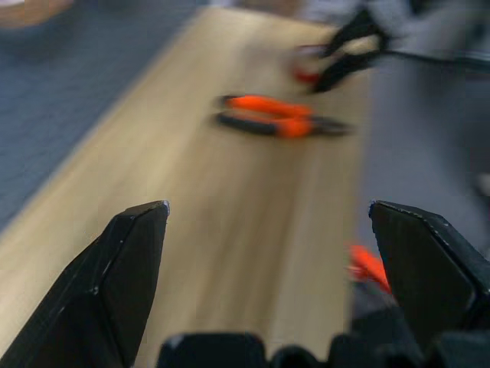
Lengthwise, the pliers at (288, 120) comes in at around 137 millimetres.
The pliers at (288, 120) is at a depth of 318 millimetres.
